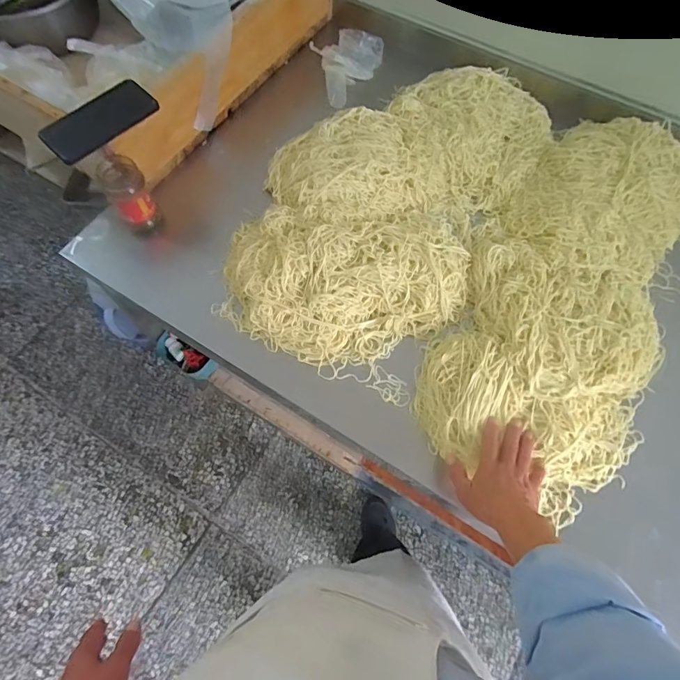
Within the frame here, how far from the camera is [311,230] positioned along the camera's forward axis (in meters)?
0.689

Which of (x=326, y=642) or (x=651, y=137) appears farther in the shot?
(x=651, y=137)

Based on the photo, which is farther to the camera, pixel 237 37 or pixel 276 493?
pixel 276 493

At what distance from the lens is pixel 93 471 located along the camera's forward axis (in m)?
1.323

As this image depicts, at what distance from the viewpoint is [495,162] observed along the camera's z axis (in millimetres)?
773

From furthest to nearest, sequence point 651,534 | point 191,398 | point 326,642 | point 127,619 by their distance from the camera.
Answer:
point 191,398 → point 127,619 → point 651,534 → point 326,642

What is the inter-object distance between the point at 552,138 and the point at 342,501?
3.535ft

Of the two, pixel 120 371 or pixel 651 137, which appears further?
pixel 120 371

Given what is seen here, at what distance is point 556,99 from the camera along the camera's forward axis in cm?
86.1

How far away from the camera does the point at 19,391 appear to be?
4.686ft

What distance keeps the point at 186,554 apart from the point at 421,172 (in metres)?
1.199

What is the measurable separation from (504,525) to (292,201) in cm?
58.4

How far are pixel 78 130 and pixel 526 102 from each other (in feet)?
2.563

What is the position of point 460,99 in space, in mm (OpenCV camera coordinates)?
(230, -459, 810)

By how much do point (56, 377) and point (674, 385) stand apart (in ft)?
5.548

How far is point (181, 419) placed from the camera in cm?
139.6

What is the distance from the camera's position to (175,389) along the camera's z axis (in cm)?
143.0

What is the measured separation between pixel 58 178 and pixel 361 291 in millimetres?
1629

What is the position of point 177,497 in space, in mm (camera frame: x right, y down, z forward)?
(-498, 481, 1297)

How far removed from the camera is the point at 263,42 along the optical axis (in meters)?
0.808

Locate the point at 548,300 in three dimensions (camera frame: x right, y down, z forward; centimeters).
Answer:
(32.2, -6.1, 65.4)

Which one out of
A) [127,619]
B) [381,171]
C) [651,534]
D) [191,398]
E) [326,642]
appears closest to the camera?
[326,642]

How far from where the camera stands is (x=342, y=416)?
912 mm
